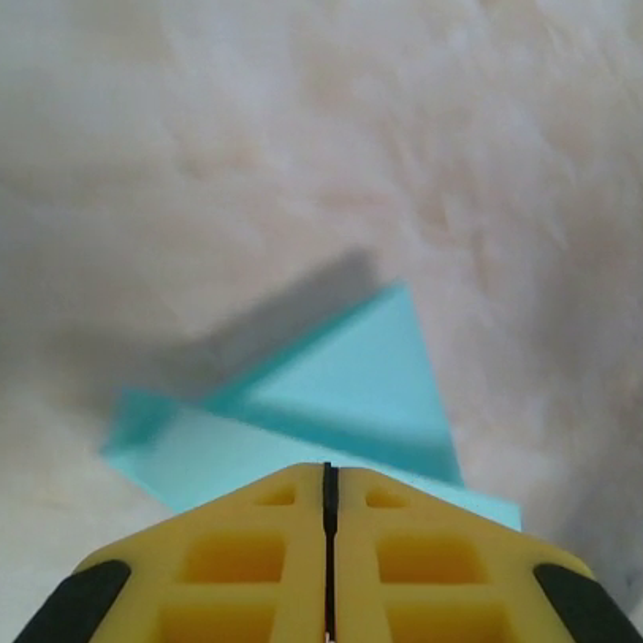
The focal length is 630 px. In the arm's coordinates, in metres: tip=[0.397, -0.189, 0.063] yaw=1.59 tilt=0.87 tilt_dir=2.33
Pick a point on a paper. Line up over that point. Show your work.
Paper: at (353, 376)
Going straight down, the gripper lands at: (182, 450)
Gap right in the image ≈ 0.044 m
Gap up in the image ≈ 0.014 m
Image right, in the arm's axes = (cos(yaw), sin(yaw)) = (cos(1.59), sin(1.59)) = (-0.019, 1.000)
Image up, in the arm's axes = (-sin(yaw), cos(yaw)) = (-1.000, -0.019)
Move = gap right × image right + gap up × image up = 0.044 × (-0.019, 1.000) + 0.014 × (-1.000, -0.019) = (-0.015, 0.044) m
Target = tip + move = (0.397, -0.189) + (-0.015, 0.044) = (0.382, -0.145) m
Distance to move = √((-0.015)² + 0.044²) = 0.046 m
Already lined up (within 0.02 m)? 0.046 ≥ 0.02, so no
